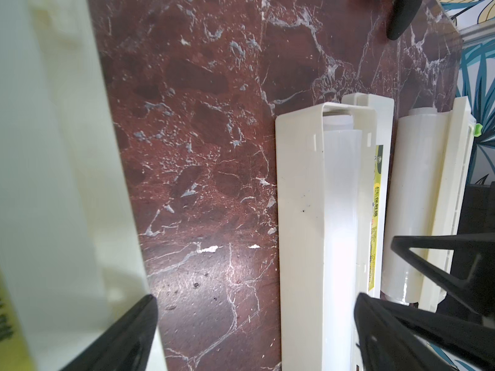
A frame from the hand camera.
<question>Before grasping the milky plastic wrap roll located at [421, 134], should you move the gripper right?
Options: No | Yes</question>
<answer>Yes</answer>
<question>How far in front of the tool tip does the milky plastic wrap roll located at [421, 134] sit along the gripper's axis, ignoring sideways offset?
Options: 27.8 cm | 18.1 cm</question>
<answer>27.8 cm</answer>
